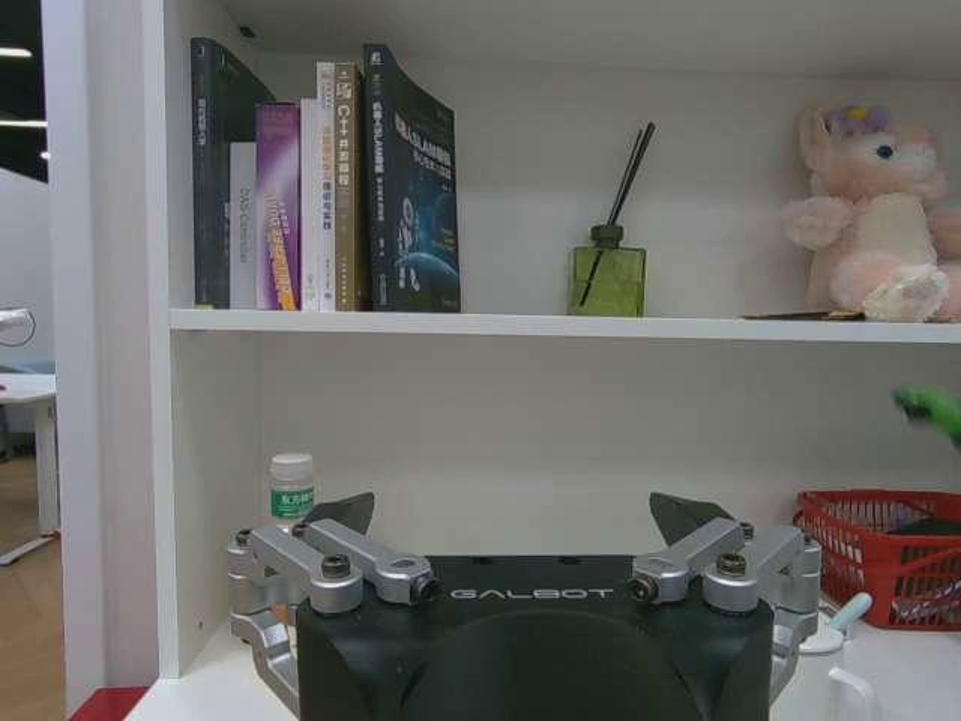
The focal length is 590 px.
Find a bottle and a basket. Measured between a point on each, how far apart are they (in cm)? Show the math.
Bottle: at (290, 488), depth: about 56.0 cm
Basket: at (885, 552), depth: about 63.8 cm
Gap across the image: about 62.5 cm
Depth gap = 63.8 - 56.0 = 7.8 cm
Straight-line distance = sqrt(gap across the image^2 + depth gap^2) = sqrt(62.5^2 + 7.8^2) = 63.0 cm
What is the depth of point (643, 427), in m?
0.79
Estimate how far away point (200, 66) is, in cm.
54.9
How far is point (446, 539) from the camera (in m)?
0.79
